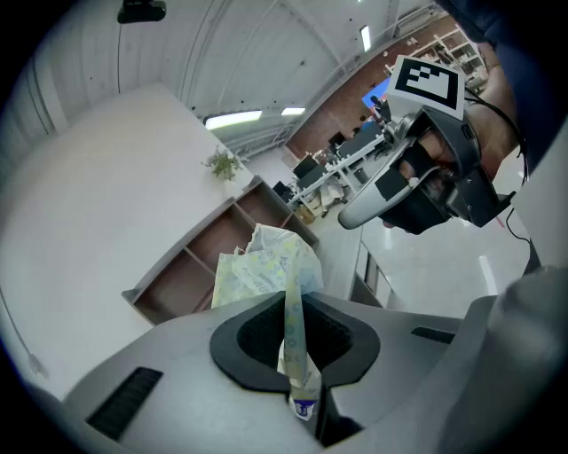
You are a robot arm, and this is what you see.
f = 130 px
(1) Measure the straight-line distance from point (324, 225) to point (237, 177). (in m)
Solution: Approximately 2.17 meters
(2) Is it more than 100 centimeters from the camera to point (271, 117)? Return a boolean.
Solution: True
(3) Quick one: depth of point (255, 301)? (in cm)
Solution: Approximately 9 centimeters
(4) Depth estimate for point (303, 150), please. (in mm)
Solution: Approximately 4527 millimeters
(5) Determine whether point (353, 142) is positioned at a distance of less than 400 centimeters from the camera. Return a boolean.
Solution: True
